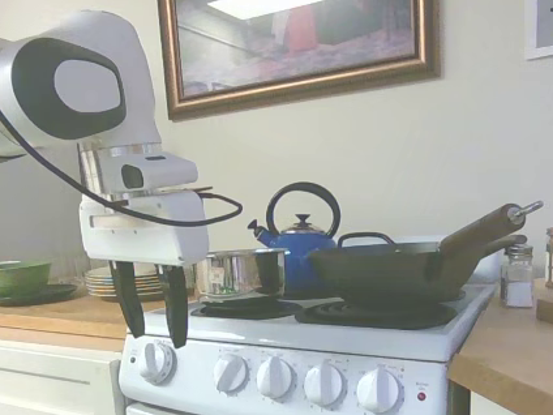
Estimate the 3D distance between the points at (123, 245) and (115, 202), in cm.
5.3
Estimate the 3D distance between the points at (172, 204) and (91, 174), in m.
0.103
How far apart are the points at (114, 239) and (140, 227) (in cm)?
5.7
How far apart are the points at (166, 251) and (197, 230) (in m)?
0.040
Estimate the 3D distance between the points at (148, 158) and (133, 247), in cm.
9.9
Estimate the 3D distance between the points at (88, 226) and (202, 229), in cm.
17.8
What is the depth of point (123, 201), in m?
0.549
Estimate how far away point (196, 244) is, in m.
0.523
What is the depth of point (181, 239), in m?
0.511
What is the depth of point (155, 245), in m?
0.541
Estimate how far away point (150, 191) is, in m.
0.514
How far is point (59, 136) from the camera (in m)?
0.459
